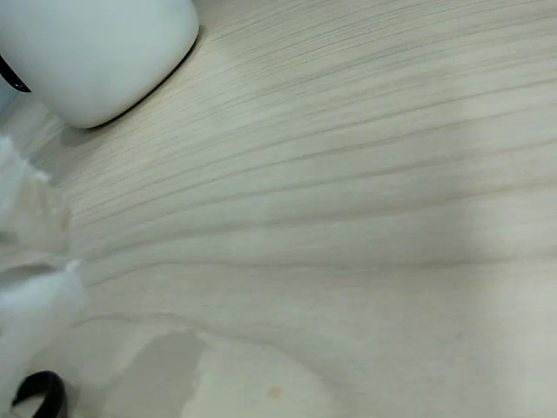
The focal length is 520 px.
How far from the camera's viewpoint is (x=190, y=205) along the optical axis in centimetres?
12.3

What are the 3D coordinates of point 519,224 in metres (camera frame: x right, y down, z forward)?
(0.033, 0.000, 0.072)

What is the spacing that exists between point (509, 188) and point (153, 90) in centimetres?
15.9

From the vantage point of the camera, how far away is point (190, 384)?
0.09 m

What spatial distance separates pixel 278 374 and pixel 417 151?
0.05 meters

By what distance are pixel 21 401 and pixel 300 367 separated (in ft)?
0.26

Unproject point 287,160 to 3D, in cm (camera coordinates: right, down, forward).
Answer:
(-0.3, -1.3, 11.4)

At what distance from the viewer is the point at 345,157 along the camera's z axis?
10.4 cm

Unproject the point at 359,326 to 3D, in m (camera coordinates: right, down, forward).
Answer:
(0.009, 0.016, 0.076)

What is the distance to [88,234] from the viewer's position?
0.471ft

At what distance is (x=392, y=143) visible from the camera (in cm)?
9.9

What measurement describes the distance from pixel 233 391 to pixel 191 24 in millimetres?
163

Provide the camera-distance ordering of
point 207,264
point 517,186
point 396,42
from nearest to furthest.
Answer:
1. point 517,186
2. point 207,264
3. point 396,42

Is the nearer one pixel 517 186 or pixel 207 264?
pixel 517 186

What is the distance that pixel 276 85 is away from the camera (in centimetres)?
14.1

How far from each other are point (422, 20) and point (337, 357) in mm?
95

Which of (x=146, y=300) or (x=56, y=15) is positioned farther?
(x=56, y=15)

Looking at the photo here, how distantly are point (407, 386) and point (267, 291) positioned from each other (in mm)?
34

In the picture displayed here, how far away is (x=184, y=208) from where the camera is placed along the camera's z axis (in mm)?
123

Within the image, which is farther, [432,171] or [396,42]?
[396,42]

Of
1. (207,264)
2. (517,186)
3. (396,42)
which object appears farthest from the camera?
(396,42)

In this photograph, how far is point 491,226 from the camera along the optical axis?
7.5 centimetres

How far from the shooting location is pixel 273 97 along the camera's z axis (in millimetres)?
137
